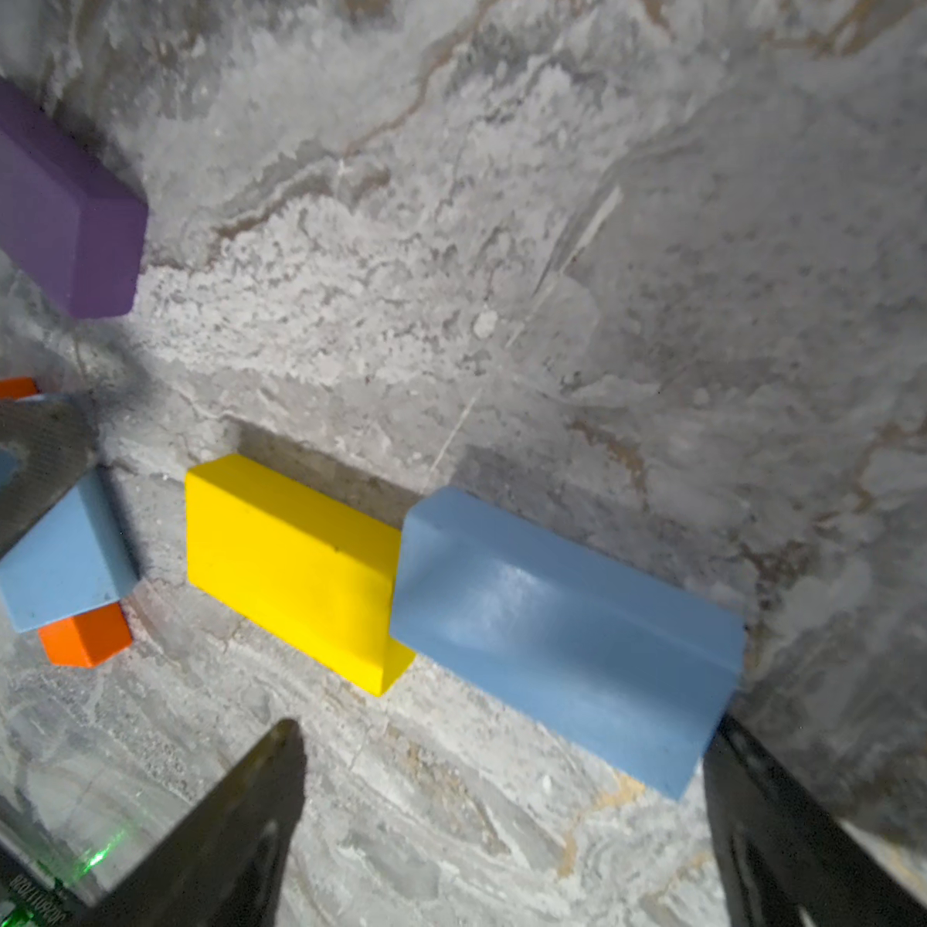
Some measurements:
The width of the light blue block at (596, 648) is 1.1 in.
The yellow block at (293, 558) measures 1.2 in across.
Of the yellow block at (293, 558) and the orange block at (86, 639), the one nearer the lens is the yellow block.
